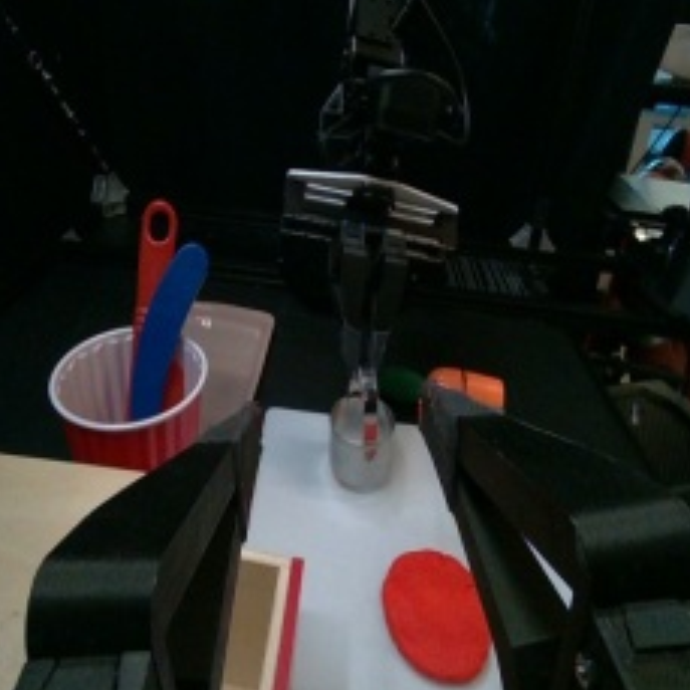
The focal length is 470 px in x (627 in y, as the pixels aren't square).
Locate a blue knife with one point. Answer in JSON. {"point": [170, 311]}
